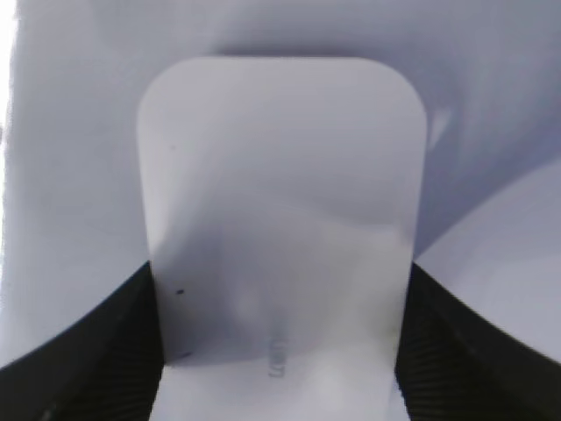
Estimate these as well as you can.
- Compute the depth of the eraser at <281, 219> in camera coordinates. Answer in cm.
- about 10.0 cm
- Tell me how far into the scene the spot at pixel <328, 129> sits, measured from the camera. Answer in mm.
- about 92 mm
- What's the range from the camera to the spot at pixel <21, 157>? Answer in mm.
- about 119 mm
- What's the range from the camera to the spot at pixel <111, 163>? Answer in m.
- about 0.119 m
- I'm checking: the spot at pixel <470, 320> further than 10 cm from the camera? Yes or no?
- no
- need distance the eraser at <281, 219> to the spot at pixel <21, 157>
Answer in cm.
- about 7.6 cm
